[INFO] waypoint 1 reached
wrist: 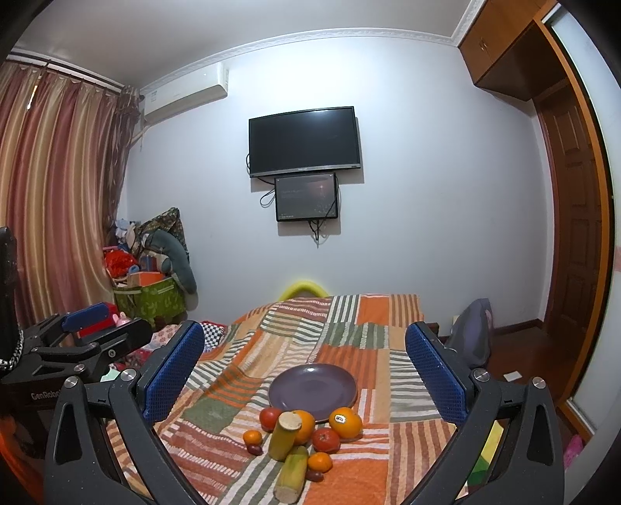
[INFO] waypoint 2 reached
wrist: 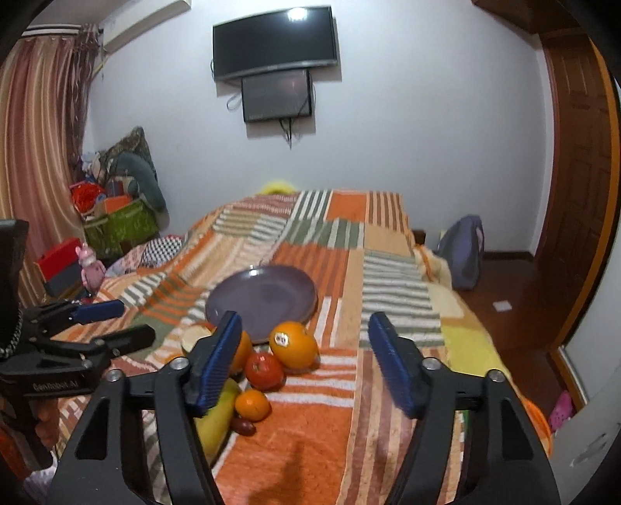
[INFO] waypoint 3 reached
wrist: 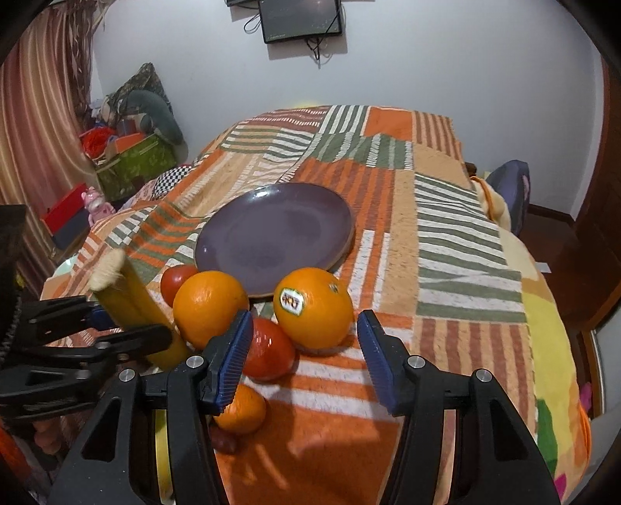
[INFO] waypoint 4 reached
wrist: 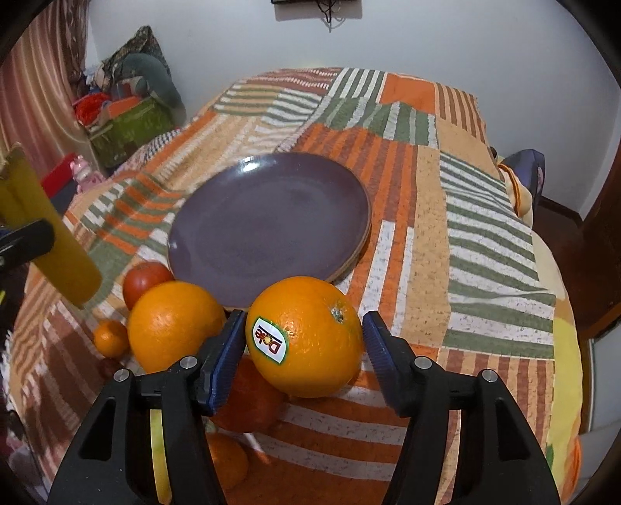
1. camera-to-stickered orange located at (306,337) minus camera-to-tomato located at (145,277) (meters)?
-0.06
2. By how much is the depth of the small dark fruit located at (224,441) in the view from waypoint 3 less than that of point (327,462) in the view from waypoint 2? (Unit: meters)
0.05
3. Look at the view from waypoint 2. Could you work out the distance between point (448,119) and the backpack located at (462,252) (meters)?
0.83
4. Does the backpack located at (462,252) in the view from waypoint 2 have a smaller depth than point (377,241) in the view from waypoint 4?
No.
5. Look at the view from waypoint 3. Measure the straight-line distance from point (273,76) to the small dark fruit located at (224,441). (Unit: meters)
1.44
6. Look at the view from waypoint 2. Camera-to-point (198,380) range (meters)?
0.07
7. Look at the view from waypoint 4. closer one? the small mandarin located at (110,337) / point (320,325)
point (320,325)
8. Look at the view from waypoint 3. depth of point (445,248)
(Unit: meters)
0.24
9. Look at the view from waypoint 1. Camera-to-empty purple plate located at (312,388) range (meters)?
0.49
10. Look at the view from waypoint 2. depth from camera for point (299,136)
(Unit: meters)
1.28
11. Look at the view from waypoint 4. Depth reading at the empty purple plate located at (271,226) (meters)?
0.22
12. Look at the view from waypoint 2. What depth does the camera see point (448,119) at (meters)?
1.10
